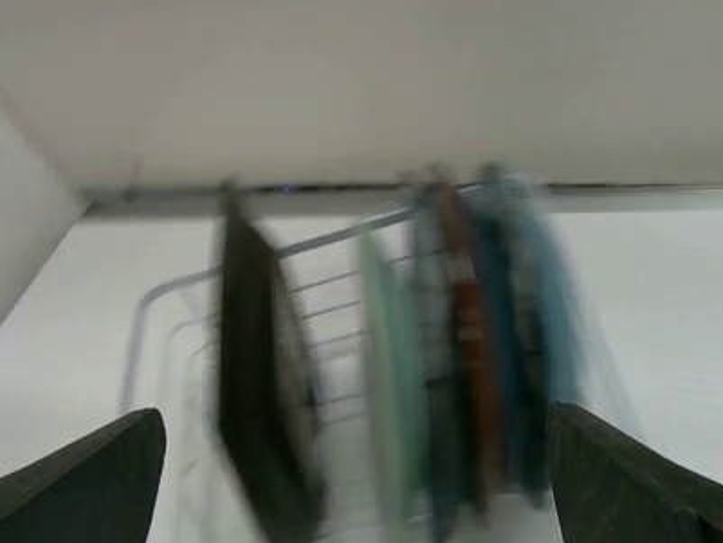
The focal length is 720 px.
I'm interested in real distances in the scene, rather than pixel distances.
The straight-line distance between the point at (410, 377) and the point at (330, 22) is 15.2 inches.
The straight-line distance between the point at (311, 141) and the point at (193, 347) is 9.1 inches.
The straight-line distance between the point at (687, 318) and the point at (65, 175) is 28.0 inches.
Of the point at (65, 175) and the point at (410, 377), the camera is farther from the point at (65, 175).
The point at (687, 318) appears at a camera distance of 20.3 inches.
Looking through the camera, the point at (543, 316) is about 12.7 inches away.
